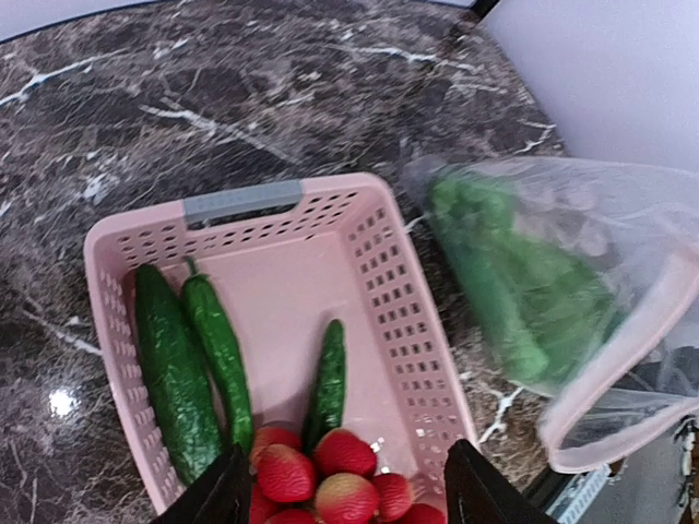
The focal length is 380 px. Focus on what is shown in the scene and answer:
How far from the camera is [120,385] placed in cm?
17.0

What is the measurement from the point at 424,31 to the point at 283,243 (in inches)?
17.50

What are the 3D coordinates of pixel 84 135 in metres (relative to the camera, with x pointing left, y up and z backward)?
(0.233, 0.116, -0.273)

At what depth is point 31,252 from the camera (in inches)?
9.12

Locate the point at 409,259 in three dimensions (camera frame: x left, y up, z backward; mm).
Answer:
(-48, 3, -258)

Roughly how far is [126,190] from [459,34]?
58.6cm

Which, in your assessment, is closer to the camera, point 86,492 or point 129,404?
point 129,404

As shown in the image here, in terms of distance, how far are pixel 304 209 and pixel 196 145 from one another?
134mm

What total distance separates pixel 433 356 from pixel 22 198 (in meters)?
0.36

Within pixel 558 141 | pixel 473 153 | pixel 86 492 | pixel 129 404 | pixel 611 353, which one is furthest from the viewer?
pixel 558 141

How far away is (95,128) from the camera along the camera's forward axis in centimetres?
27.9

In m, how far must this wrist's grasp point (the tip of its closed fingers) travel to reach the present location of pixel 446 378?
0.17

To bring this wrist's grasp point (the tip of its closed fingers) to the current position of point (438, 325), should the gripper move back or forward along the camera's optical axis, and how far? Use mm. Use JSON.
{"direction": "forward", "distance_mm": 160}

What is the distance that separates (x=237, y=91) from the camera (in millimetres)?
346

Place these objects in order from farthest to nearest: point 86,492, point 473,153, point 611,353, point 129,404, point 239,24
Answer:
point 473,153 > point 239,24 > point 86,492 > point 129,404 > point 611,353

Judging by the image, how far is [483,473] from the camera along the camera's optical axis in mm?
69

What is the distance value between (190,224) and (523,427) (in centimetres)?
39.1

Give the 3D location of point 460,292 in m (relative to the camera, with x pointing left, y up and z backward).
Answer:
(-0.125, -0.030, -0.374)

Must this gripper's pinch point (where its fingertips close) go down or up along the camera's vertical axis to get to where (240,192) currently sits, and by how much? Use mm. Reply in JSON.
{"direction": "up", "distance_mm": 98}

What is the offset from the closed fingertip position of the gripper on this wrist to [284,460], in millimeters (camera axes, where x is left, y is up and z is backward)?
(36, -65, -111)

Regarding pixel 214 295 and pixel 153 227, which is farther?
pixel 214 295

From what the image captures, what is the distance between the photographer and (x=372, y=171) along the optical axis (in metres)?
0.38

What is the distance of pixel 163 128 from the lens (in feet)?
1.00

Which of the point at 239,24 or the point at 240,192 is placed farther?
the point at 239,24

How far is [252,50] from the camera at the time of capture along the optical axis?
14.55 inches

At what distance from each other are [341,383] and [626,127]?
65.7 cm

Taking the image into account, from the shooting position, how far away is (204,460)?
0.21 m
